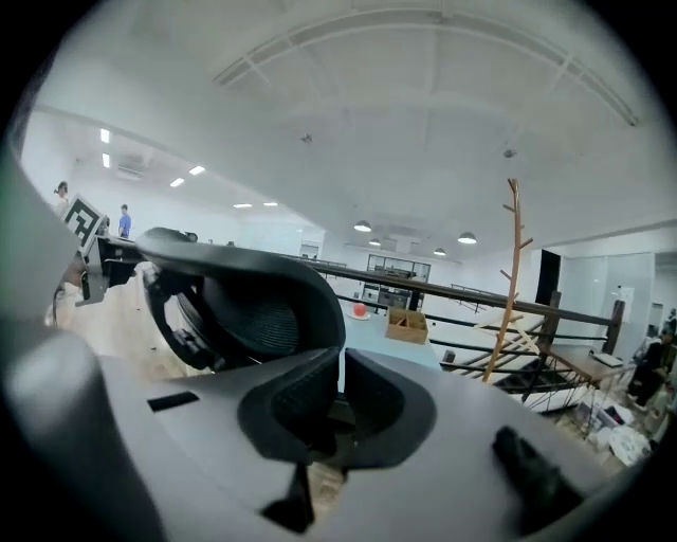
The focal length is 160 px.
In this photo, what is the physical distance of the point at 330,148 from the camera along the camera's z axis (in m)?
3.327

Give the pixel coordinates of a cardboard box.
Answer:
[407,324]

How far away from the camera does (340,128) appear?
2645 mm

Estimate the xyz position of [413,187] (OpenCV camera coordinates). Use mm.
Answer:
(2129, -2447, 4217)

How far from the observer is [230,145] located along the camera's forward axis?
198.1cm

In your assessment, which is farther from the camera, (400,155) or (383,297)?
(383,297)

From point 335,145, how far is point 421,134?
1.902 metres

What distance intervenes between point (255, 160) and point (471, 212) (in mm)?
6276

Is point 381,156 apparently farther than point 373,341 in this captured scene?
Yes

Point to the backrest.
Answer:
(244,296)

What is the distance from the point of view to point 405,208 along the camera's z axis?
5463 mm

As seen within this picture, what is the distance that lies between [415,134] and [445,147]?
0.716 metres

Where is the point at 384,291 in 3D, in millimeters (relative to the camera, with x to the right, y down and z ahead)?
(2733, 1350, 9879)

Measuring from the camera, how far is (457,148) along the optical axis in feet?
7.750

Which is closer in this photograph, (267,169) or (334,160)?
(267,169)

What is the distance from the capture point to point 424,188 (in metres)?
4.113

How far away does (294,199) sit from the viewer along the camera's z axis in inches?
157.07

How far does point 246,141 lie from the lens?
86.38 inches

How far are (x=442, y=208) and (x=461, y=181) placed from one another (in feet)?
5.027
